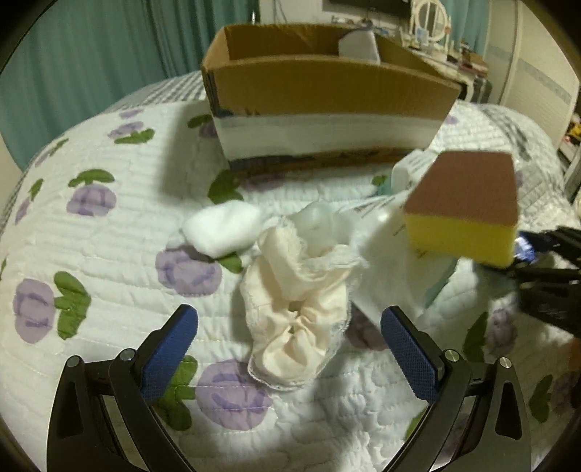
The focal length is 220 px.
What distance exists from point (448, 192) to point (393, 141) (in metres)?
0.108

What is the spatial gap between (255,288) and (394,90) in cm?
17.8

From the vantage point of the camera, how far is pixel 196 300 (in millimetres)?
134

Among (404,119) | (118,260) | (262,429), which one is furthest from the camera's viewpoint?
(404,119)

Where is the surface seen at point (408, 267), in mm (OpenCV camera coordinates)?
(71, 14, 118)

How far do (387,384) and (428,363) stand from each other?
0.243 ft

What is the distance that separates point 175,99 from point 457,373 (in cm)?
41.9

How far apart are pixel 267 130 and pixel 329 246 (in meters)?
0.103

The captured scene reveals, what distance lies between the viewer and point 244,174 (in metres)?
0.201

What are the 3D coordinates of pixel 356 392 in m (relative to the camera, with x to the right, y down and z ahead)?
(0.043, 0.094, 0.114)

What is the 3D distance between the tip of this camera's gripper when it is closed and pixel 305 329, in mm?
24

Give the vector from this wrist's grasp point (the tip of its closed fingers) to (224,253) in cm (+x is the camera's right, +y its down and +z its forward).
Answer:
(-4.5, -2.7, 2.5)

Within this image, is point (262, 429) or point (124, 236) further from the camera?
point (124, 236)

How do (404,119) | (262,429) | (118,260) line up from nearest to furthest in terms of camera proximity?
(262,429), (118,260), (404,119)

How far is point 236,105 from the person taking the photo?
130 millimetres

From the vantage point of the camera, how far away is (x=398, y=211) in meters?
0.136

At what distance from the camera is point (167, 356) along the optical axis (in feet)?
0.237

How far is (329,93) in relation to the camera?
132 millimetres

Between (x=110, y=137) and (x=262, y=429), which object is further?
(x=110, y=137)

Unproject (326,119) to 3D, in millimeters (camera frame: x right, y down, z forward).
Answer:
(30, -96, 154)

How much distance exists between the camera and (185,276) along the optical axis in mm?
140

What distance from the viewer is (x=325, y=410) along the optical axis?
4.27 inches

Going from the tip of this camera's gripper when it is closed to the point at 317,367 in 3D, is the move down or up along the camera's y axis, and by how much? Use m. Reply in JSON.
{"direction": "down", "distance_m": 0.034}

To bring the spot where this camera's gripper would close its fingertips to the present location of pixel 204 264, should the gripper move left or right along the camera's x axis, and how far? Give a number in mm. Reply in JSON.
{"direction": "left", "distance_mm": 58}

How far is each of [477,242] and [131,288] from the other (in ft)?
0.662

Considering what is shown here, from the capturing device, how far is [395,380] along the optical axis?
4.50 inches

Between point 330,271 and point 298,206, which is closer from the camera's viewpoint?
point 330,271
